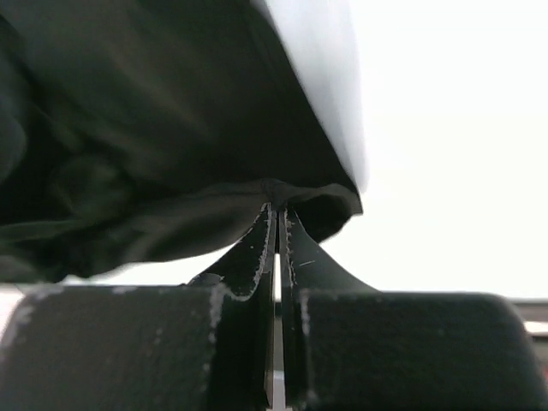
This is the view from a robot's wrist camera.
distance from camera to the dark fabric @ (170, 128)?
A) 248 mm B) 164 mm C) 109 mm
A
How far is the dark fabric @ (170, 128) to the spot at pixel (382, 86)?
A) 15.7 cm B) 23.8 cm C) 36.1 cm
A
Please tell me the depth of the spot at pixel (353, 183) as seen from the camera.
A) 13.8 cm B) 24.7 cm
B
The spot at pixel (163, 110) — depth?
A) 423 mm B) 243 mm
B
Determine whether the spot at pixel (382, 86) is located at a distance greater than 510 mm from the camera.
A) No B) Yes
A
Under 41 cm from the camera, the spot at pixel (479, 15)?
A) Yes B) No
A
